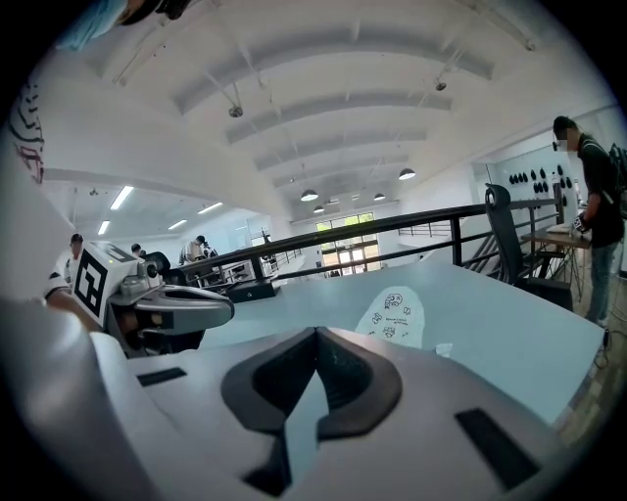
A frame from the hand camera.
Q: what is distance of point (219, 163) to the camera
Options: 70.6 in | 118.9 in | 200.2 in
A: 118.9 in
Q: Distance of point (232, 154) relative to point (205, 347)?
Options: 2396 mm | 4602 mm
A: 4602 mm
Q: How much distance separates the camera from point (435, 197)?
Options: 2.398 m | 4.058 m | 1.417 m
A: 4.058 m
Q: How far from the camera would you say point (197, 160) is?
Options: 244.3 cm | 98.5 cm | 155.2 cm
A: 244.3 cm
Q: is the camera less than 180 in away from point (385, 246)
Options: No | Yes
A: No
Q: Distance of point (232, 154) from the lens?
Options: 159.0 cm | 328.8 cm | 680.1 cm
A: 328.8 cm
